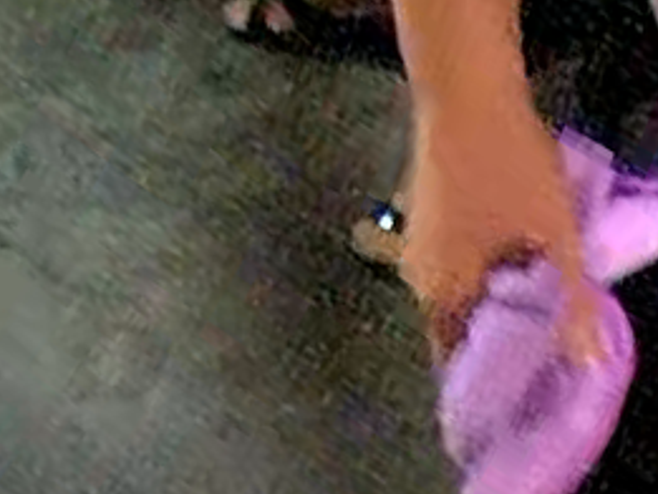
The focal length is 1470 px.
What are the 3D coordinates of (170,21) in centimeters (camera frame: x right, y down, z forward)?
(-13.2, -18.9, 127.1)

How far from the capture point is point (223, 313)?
4.281 feet

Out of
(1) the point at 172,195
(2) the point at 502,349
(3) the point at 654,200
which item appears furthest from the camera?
(1) the point at 172,195

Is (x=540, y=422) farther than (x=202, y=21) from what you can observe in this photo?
No

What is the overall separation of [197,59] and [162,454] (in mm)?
352

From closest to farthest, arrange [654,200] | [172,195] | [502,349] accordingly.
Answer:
[502,349], [654,200], [172,195]

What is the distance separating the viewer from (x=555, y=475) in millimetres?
548

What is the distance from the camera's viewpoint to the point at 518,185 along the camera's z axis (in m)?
0.53

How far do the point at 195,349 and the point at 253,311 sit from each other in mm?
108

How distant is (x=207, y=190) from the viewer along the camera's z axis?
4.435 ft

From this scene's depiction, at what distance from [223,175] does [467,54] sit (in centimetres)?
85.0

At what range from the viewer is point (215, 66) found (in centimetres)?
132.4

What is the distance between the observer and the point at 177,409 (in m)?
1.21

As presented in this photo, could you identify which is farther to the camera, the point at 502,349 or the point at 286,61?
the point at 286,61

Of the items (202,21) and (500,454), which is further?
(202,21)

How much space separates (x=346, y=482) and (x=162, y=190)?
29.9 centimetres

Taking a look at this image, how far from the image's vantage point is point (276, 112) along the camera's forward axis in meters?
1.42

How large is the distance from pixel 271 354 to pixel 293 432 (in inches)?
2.97

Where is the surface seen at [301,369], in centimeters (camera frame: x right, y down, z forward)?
(-2.4, 10.9, 131.8)

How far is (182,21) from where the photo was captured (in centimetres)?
129.4

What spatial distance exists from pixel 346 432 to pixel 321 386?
0.161ft

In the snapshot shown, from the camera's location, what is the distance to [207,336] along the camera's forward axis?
4.146 ft

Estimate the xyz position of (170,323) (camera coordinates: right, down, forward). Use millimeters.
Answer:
(-130, 64, 1240)
